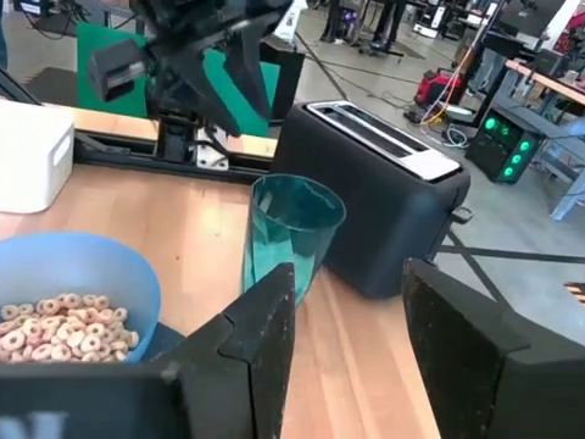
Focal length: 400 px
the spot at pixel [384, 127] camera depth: 0.5m
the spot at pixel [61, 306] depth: 0.4m
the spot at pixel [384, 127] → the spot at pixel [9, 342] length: 0.4m
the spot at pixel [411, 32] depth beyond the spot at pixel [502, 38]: 1.9m
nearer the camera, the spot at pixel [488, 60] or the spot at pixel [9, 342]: the spot at pixel [9, 342]
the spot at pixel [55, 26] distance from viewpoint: 1.8m
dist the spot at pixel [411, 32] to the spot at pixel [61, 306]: 5.9m
